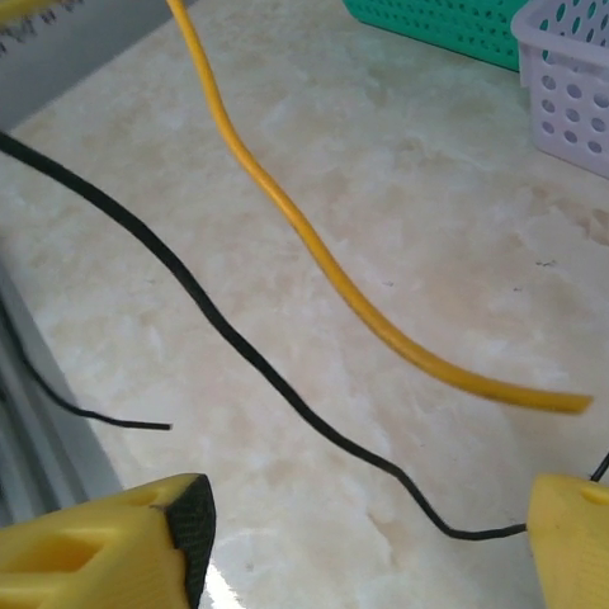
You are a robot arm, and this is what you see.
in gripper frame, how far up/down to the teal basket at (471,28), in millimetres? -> up: 98 mm
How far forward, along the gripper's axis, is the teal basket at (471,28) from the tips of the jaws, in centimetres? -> around 31 cm
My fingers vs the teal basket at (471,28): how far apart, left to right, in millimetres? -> right: 70 mm
